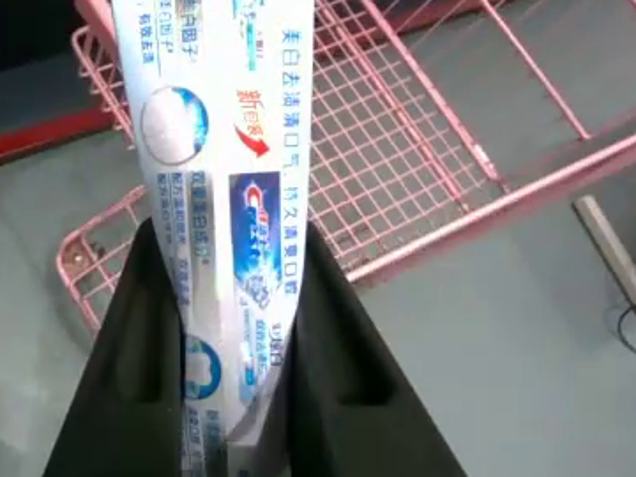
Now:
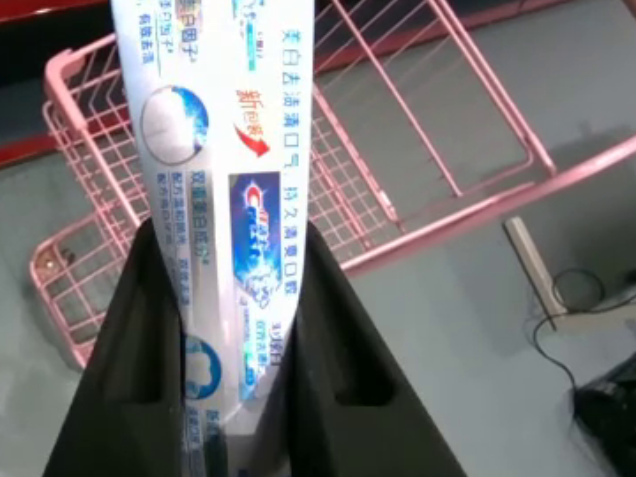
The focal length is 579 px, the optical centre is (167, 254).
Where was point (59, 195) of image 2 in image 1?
[84, 184]
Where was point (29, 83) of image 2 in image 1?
[51, 60]
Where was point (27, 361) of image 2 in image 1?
[55, 368]
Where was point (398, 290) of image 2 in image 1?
[463, 279]
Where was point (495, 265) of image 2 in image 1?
[569, 249]
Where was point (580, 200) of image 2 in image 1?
out of view
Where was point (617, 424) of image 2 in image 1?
out of view
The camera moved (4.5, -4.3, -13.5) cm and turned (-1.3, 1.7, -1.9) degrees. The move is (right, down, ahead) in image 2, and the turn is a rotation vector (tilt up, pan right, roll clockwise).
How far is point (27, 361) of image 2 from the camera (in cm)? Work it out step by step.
Match in image 1: (55, 368)
Lens distortion: small
Without the rotation = (55, 368) rotated by (1.3, -1.7, 1.9) degrees = (34, 351)
Parallax in y = 351 - 361 = -10 px
Pixels from centre = 351 - 254 = 97 px
Depth = (focal length × move down - pixels from centre × move ahead) / parallax = (579 × (-4.3) - 97 × (-13.5)) / (-10) = (-2489.7 - (-1309.5)) / (-10) = -1180.2 / (-10) = 118.0 cm
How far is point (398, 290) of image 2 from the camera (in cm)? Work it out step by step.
Match in image 1: (463, 279)
Lens distortion: small
Without the rotation = (463, 279) rotated by (1.3, -1.7, 1.9) degrees = (441, 275)
Parallax in x = 441 - 398 = 43 px
Pixels from centre = 441 - 167 = 274 px
Depth = (focal length × move right - pixels from centre × move ahead) / parallax = (579 × 4.5 - 274 × (-13.5)) / 43 = (2605.5 - (-3699)) / 43 = 6304.5 / 43 = 146.6 cm
